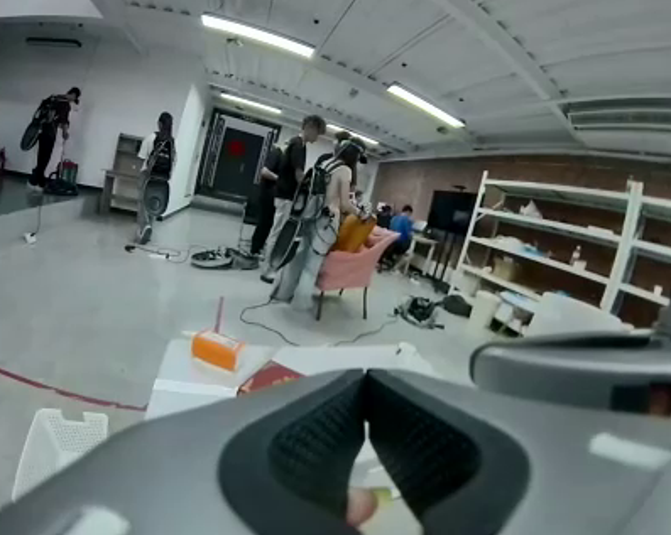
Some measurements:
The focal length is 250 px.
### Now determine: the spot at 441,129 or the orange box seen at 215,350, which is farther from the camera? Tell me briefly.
The spot at 441,129 is further.

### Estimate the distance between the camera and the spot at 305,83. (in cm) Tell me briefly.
About 372 centimeters.

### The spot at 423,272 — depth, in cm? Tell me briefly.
Maybe 472 centimeters.

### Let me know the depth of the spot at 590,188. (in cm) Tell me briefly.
Close to 215 centimeters.

